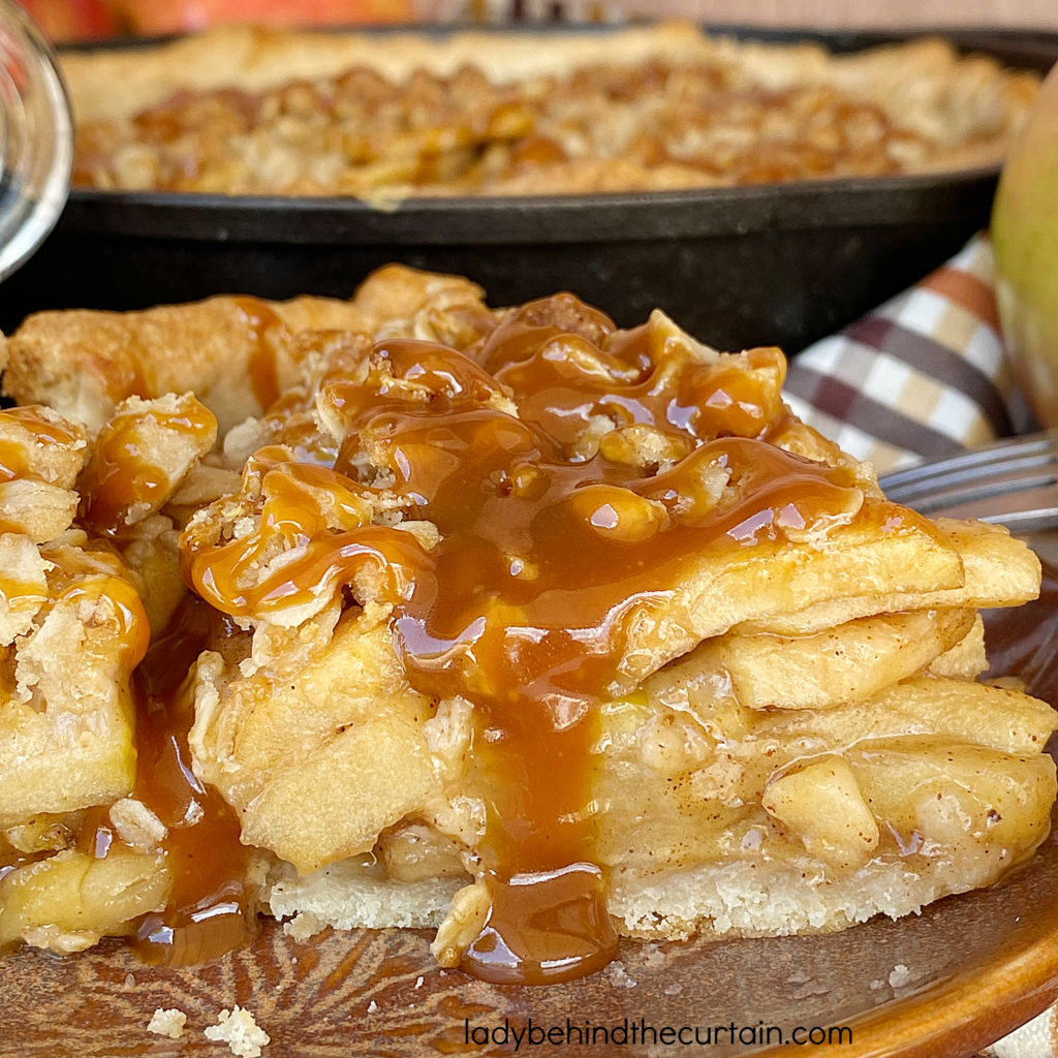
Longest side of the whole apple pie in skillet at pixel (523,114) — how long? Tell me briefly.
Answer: 9 inches end to end.
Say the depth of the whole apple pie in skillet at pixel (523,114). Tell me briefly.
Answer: The depth is 20 inches.
